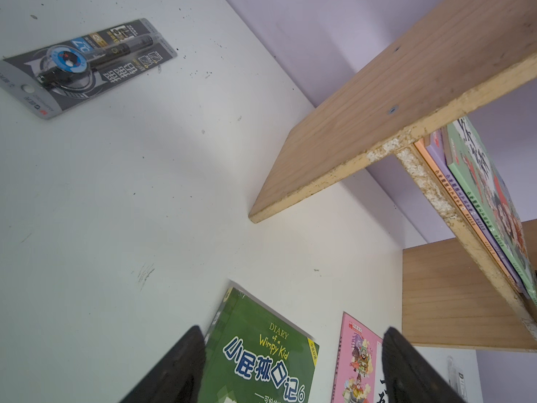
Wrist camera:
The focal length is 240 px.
Ignoring left-right and up-down, how far ahead of the fingers along the gripper's pointing direction is the purple book at pixel (435, 148) (millimetres)? No need to be exact. -> 127
Which way is the green cartoon book at pixel (261, 355) from the fingertips, left or right, and how far (millimetres)? No need to be exact. Count left as positive. -> +36
What distance lies between the pink cartoon book at pixel (358, 384) and the tips of the gripper (millimetres)? No need to be exact. -> 356
I'd like to know the vertical offset, gripper frame, from my fingers' line to the green cartoon book at pixel (261, 355). Measure in millimetres. No need to be exact. Count up as positive. -> -182
Need the left-right offset of the purple book at pixel (435, 148) wrt the fingertips. Measure in millimetres. No need to be exact. Use signs: + is left. -> -113
Tell me the along-axis distance from the gripper's tips to the green cartoon book at pixel (261, 355). Measure in millimetres. No need to be exact. -> 107
